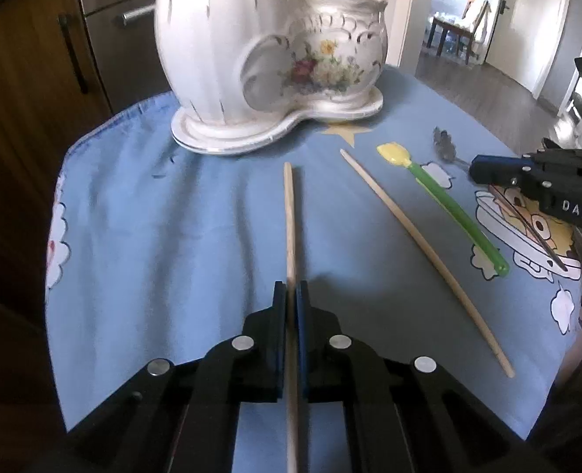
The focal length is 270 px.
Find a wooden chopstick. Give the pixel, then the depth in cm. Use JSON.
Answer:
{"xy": [289, 210], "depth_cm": 15.9}

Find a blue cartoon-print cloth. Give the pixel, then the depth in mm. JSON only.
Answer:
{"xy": [160, 223], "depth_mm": 149}

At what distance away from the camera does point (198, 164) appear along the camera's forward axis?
182 millimetres

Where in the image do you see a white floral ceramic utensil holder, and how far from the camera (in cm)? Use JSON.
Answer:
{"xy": [265, 56], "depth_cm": 12.4}

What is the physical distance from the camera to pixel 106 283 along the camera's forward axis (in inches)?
4.92

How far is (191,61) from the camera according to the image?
0.117 meters

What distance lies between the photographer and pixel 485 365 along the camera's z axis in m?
0.107

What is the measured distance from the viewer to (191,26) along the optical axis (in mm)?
99

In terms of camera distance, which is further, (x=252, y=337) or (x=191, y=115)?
(x=191, y=115)

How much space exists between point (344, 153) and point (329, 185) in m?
0.036

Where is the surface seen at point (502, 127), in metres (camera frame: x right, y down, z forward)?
(1.443, -0.718, 1.292)

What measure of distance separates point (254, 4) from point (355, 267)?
15.0 centimetres

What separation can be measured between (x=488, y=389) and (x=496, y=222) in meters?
0.125

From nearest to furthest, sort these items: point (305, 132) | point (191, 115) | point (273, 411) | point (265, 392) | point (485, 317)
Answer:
point (265, 392)
point (273, 411)
point (485, 317)
point (191, 115)
point (305, 132)

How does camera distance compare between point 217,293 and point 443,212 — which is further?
point 443,212

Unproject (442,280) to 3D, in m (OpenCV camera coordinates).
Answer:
(0.088, 0.026, 0.138)

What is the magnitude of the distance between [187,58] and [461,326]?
8.31 inches

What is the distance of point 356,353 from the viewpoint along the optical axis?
0.073m

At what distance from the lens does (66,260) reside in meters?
0.129

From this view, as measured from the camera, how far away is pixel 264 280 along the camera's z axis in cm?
13.7
